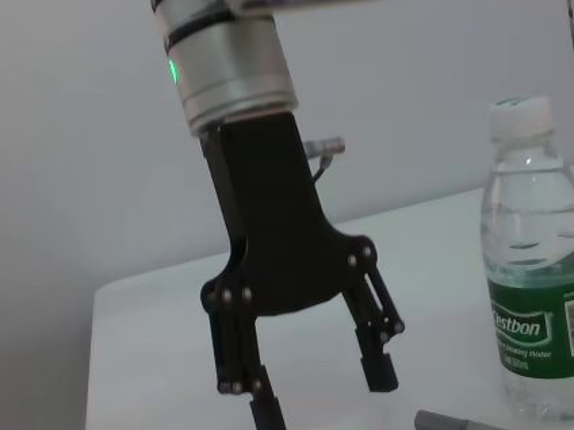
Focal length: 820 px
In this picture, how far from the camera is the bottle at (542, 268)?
Measured from the camera, the bottle at (542, 268) is 44.0 cm away.

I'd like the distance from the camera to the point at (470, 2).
The distance from the camera to the point at (470, 2) is 92.4 cm.

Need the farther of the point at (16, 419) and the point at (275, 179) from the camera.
Of the point at (16, 419) and the point at (275, 179), the more distant from the viewpoint is the point at (16, 419).

